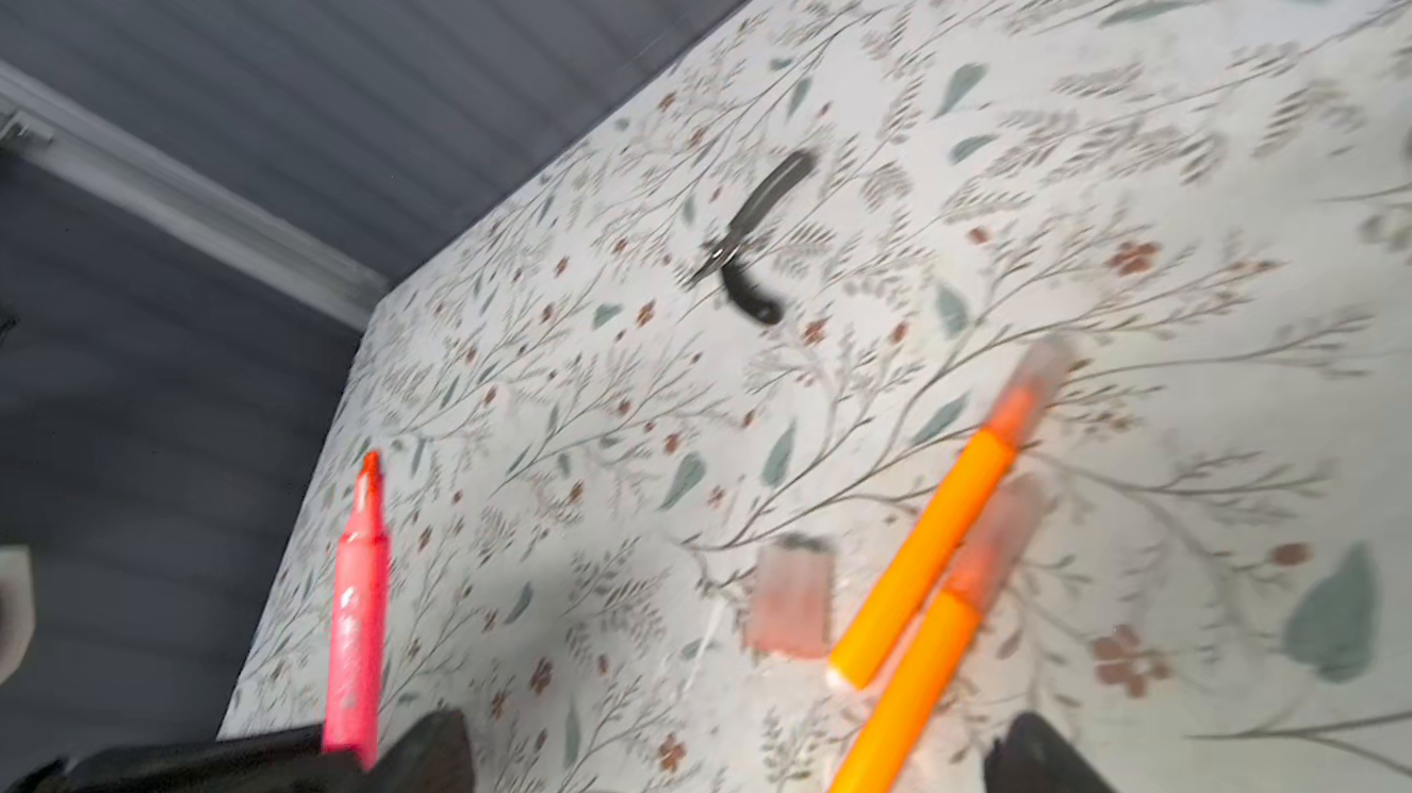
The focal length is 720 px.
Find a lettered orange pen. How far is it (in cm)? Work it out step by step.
Location: (986, 459)
Edge pixels: (839, 686), (1064, 339)
Size in the image = sqrt((1064 - 839)^2 + (686 - 339)^2) = 414 px
True size: about 13.7 cm
Depth = focal length * true size / size in the image = 720 * 13.7 / 414 = 23.8 cm
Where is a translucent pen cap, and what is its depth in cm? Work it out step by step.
Location: (1050, 357)
Edge pixels: (1001, 438), (1061, 336)
Size in the image = sqrt((1061 - 1001)^2 + (438 - 336)^2) = 118 px
True size: about 4.2 cm
Depth = focal length * true size / size in the image = 720 * 4.2 / 118 = 25.6 cm
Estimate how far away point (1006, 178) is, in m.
0.305
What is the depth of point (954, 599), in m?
0.231
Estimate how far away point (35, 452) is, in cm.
62.7
